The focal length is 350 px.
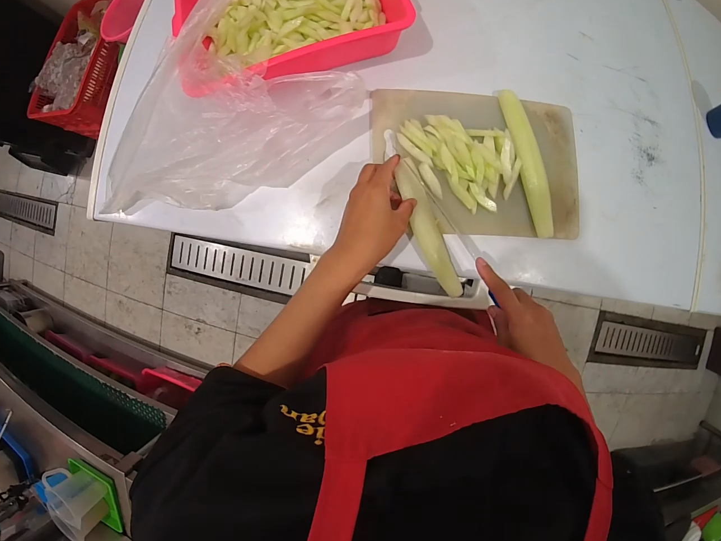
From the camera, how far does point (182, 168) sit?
15.22 inches

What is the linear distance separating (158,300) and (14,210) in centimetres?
163.2

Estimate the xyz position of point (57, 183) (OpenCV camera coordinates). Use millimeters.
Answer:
(-1862, -514, 1469)

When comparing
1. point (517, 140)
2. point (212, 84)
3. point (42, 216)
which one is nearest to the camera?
point (212, 84)

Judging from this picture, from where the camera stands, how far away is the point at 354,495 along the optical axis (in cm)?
15.1

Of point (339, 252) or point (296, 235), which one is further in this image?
point (296, 235)

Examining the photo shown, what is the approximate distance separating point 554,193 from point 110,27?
1.21 meters

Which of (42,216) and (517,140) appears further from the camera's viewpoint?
(42,216)

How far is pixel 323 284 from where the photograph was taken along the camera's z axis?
0.35m

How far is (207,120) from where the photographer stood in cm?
35.6

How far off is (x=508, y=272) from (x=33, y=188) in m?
2.65

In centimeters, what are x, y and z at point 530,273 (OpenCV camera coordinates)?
(23.2, 0.7, 43.2)

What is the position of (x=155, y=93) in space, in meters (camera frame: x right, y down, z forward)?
(-0.248, -0.214, 0.326)

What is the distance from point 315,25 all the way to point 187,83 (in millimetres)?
184

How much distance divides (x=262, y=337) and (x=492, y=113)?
41.1 cm

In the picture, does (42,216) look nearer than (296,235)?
No

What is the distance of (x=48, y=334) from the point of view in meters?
1.22

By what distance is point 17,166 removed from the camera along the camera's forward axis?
1580 millimetres

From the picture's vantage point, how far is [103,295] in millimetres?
1481

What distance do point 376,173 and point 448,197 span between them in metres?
0.10

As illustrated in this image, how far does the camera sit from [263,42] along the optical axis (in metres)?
0.36

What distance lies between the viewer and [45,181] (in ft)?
4.84

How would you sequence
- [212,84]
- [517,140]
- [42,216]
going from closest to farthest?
[212,84] < [517,140] < [42,216]
